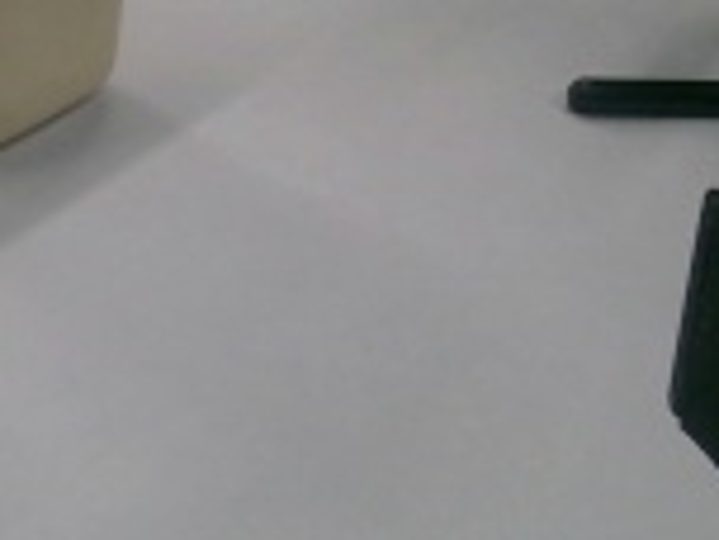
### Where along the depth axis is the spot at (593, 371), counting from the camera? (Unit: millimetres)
270 millimetres.

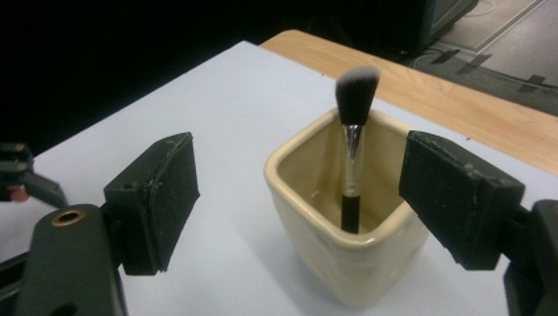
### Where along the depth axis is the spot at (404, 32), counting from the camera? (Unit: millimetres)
1422 millimetres.

